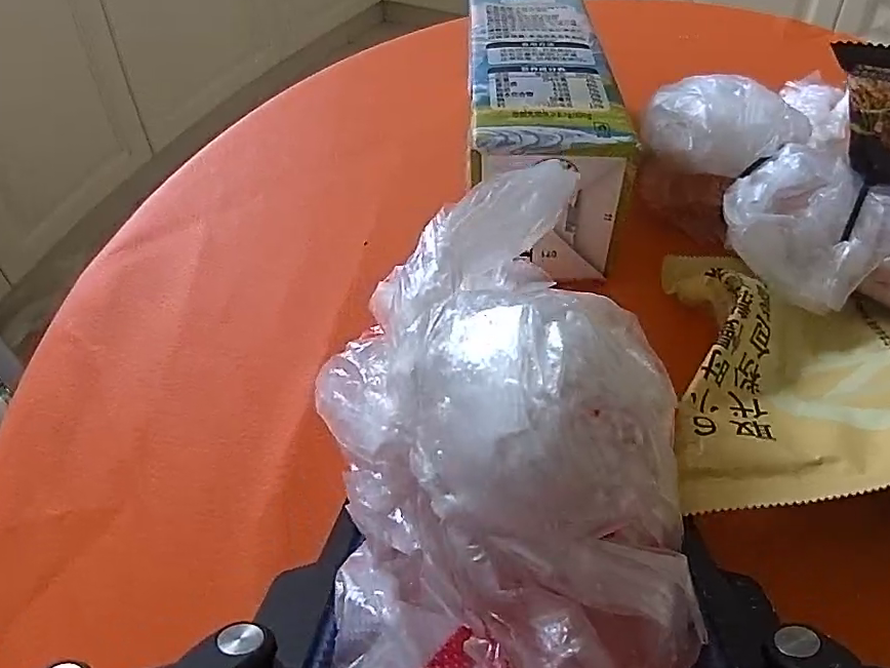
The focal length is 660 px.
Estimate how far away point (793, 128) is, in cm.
17.7
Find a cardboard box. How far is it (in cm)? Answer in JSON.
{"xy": [548, 99], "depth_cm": 17.2}
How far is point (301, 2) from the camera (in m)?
1.421
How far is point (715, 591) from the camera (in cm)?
9.2
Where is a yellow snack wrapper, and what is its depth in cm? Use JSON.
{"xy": [832, 427], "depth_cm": 14.3}
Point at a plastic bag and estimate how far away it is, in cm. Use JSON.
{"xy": [519, 635], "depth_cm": 8.4}
